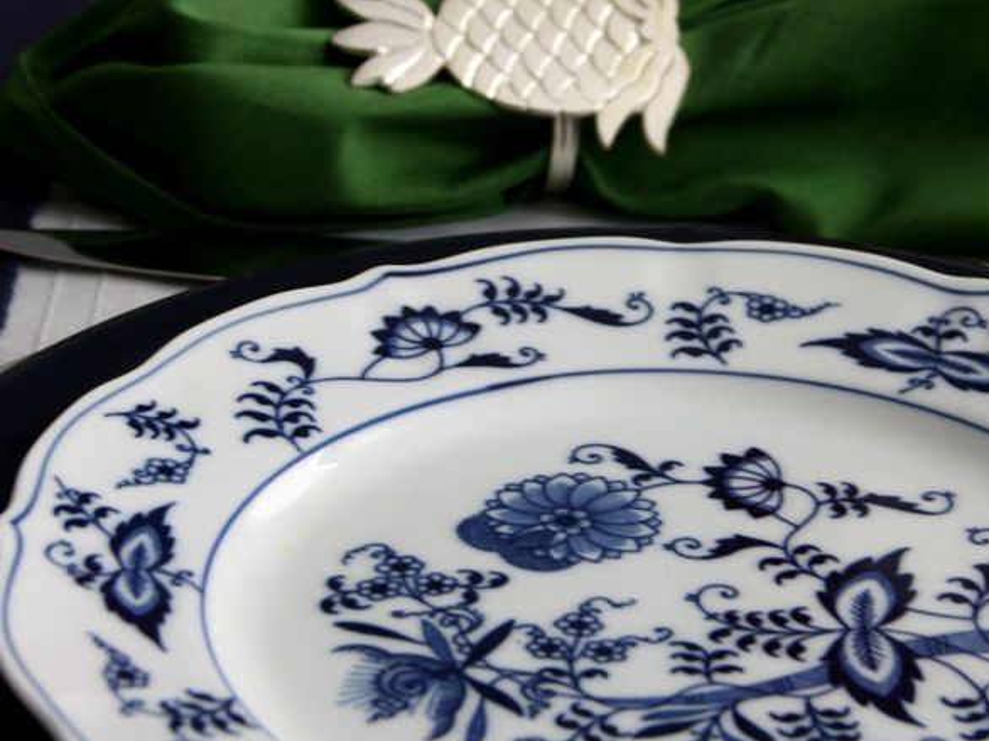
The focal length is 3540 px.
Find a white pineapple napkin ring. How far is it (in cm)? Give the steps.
Pixel: (540, 39)
Edges: (340, 32), (679, 46)
Apparent size = sqrt((679 - 340)**2 + (46 - 32)**2) = 339 px
Physical size ~ 8.3 cm
Distance = focal length * physical size / apparent size = 3540 * 8.3 / 339 = 86.7 cm
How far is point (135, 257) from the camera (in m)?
0.829
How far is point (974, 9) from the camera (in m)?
0.868
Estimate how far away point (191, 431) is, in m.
0.737
